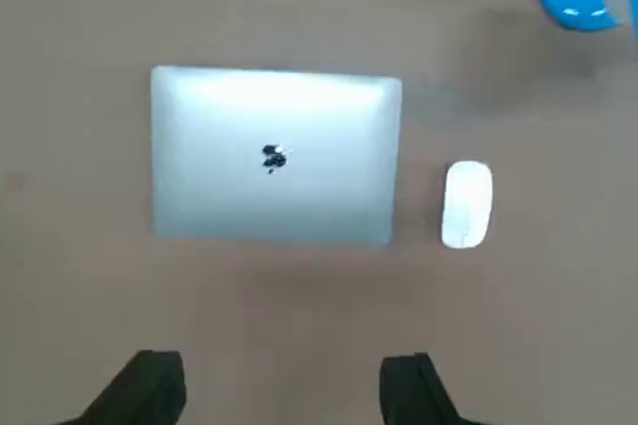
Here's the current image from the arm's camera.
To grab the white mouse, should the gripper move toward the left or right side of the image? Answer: right
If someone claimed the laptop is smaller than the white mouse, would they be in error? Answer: yes
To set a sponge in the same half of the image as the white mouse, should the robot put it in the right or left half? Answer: right
